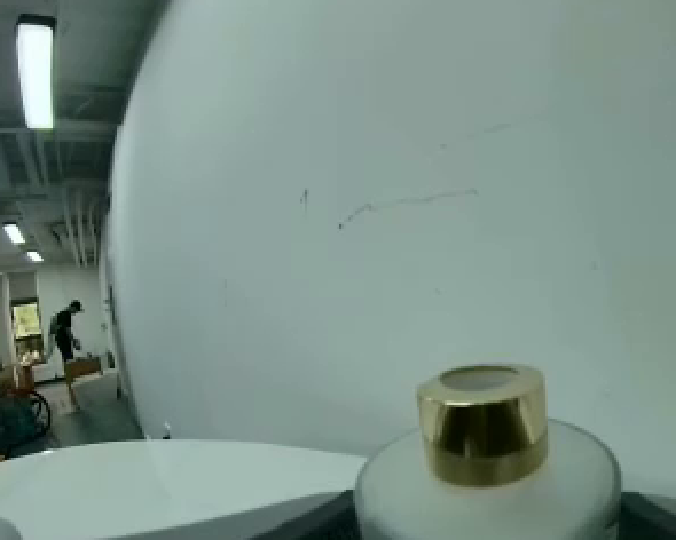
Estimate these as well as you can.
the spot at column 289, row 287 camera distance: 39.5 cm.
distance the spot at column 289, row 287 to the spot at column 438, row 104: 24.5 cm.
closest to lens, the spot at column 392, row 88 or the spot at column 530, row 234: The spot at column 530, row 234.
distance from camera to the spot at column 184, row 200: 75.9 cm.
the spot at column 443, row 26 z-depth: 22.1 cm.
